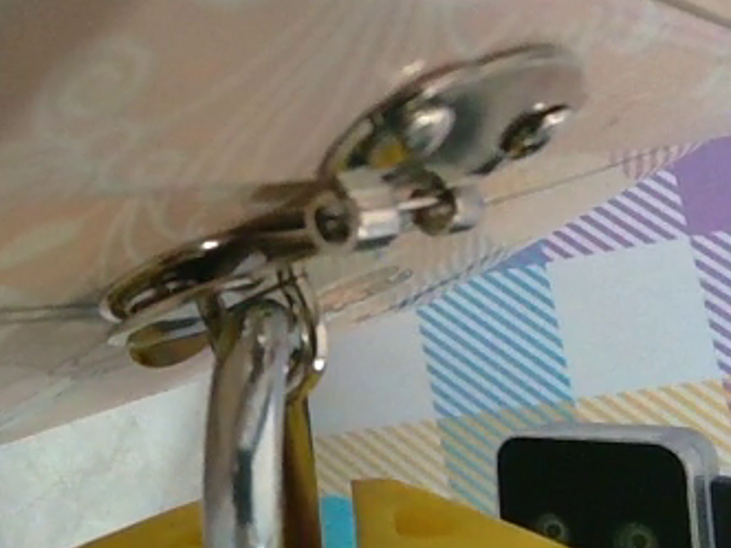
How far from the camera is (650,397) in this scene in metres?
0.557

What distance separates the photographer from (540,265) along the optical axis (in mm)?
567

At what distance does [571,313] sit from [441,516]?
19.58 inches

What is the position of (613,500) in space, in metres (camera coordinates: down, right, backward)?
(0.047, 0.051, -0.188)

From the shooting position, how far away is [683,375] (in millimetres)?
553

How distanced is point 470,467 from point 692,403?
0.467ft

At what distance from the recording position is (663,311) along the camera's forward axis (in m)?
0.554

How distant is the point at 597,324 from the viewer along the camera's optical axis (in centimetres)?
56.2

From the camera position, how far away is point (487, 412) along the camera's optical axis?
57.6 cm

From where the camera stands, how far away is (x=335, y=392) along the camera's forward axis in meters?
0.595

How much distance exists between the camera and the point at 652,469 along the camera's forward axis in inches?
7.29

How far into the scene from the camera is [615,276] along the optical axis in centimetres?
55.9

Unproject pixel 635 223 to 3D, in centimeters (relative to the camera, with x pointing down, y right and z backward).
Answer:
(-3.3, 16.8, -55.6)

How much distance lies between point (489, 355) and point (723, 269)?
5.96 inches

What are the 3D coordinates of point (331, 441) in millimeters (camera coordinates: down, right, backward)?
(112, -24, -597)
